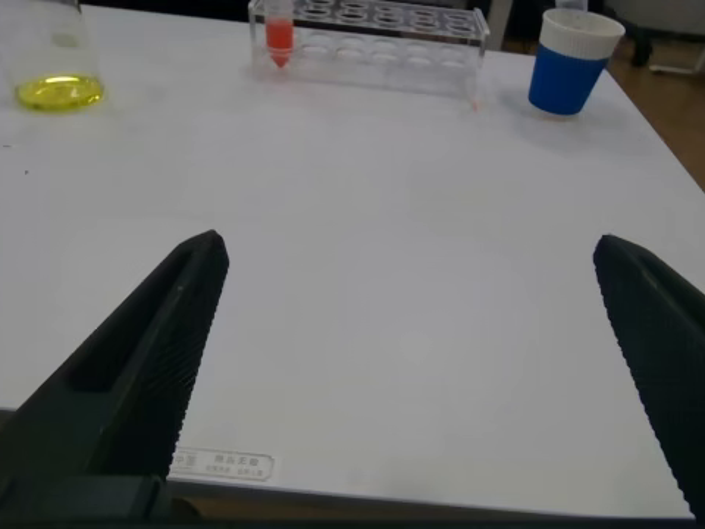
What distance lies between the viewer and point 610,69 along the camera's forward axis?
2.559 meters

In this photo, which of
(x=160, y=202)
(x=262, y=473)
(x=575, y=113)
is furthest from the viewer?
(x=575, y=113)

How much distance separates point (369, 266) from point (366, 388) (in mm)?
92

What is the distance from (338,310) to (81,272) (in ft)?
0.524

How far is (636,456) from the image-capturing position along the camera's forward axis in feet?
0.758

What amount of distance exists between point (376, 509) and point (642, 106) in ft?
8.566

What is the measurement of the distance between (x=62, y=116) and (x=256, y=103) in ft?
0.556

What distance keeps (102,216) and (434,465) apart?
273 mm

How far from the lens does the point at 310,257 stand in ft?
1.055

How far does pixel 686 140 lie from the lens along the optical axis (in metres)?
2.021

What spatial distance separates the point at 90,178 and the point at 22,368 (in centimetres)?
17.0

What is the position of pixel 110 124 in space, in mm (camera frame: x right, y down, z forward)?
(-212, -123, 429)

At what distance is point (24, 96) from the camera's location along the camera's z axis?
1.408 ft

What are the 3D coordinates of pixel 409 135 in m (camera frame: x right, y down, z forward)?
(0.054, -0.121, 0.449)

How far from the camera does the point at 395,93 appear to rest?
0.512 m

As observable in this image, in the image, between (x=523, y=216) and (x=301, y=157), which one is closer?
(x=523, y=216)

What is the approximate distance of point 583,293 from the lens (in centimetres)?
31.3

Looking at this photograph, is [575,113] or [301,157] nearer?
[301,157]

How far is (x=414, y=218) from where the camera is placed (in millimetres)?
360

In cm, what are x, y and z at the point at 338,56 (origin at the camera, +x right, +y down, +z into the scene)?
(-1.5, -22.4, 51.8)

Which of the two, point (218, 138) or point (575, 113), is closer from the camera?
point (218, 138)

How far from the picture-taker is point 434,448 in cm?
22.9

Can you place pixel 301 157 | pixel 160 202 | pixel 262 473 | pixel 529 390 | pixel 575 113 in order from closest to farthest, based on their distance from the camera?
pixel 262 473
pixel 529 390
pixel 160 202
pixel 301 157
pixel 575 113
